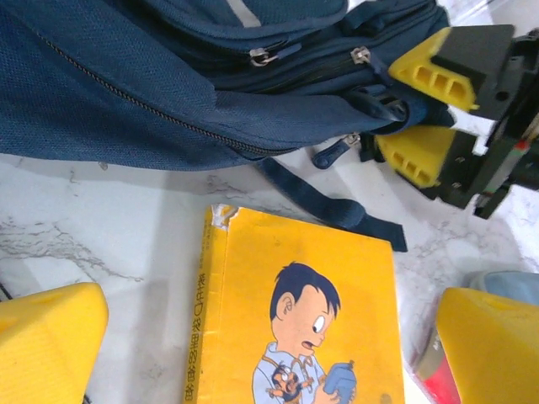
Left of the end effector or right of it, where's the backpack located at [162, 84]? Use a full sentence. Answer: In the photo, the backpack located at [162, 84] is found to the left of the gripper.
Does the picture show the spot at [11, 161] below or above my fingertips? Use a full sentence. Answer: In the picture, the spot at [11, 161] is above the fingertips.
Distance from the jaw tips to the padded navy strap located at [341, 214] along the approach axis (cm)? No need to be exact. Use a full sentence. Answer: The forward distance from the fingertips along the approach axis to the padded navy strap located at [341, 214] is 13 centimeters.
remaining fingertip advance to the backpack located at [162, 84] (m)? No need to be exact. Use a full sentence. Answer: For the fingertips to be even with the backpack located at [162, 84], the arm must advance 0.07 meters.
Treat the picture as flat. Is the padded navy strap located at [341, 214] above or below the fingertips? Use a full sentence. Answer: The padded navy strap located at [341, 214] appears above the fingertips in the picture.
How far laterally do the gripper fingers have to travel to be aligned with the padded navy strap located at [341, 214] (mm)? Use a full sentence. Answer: To line the gripper up with the padded navy strap located at [341, 214], it needs to move 48 millimeters right.
